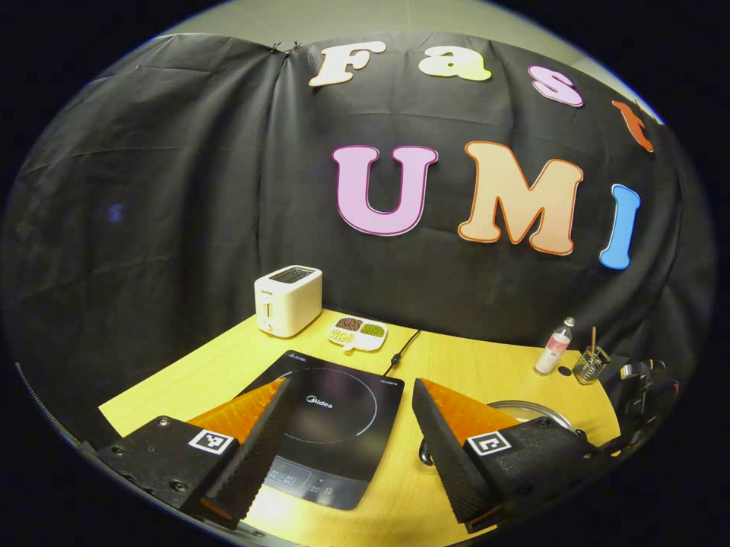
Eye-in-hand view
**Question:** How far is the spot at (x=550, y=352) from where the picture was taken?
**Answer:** 45.7cm

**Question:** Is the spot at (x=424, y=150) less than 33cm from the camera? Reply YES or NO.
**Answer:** NO

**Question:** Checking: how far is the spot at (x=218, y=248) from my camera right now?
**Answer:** 72.4cm

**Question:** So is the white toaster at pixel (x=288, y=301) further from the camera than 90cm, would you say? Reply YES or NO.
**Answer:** NO

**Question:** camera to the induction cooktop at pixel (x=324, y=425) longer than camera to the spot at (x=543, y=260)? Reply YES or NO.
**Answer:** NO

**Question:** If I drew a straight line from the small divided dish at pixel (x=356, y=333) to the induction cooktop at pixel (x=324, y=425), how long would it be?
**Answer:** 34.9cm

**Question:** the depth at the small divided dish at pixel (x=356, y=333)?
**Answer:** 63.9cm

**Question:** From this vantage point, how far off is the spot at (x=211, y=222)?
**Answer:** 68.3cm

